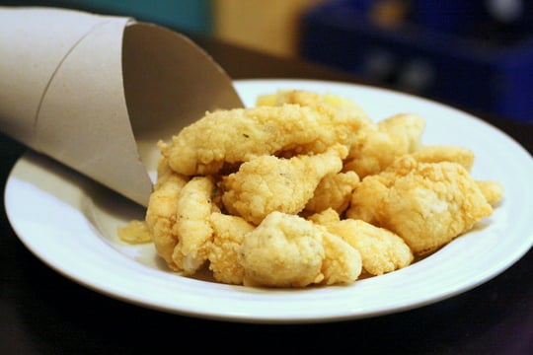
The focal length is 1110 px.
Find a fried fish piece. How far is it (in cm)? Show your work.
Position in the image: (254, 136)
Edges: (161, 150), (356, 122)
Size in pixels = sqrt((356 - 161)^2 + (150 - 122)^2) = 197 px
Actual size ≈ 9.5 cm
Distance = focal length * actual size / size in pixels = 1110 * 9.5 / 197 = 53.5 cm
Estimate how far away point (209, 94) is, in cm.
65.9
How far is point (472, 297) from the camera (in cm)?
50.5
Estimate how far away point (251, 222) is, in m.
0.51
